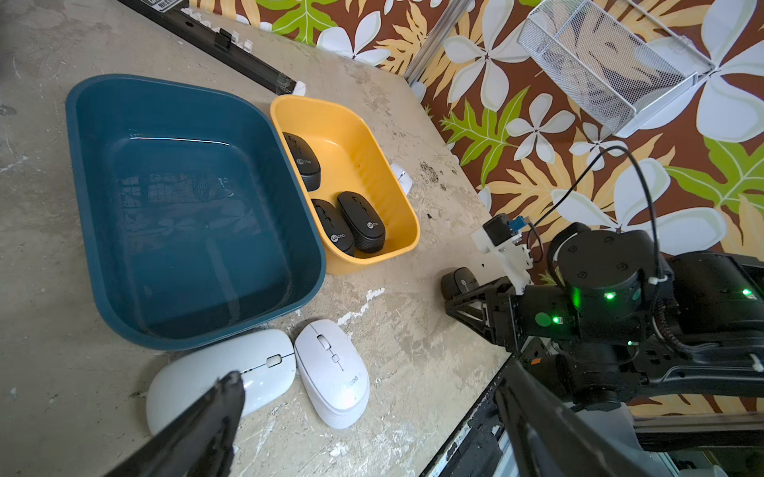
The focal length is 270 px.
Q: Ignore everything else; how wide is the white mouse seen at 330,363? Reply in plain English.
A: About 60 millimeters, judging by the image.
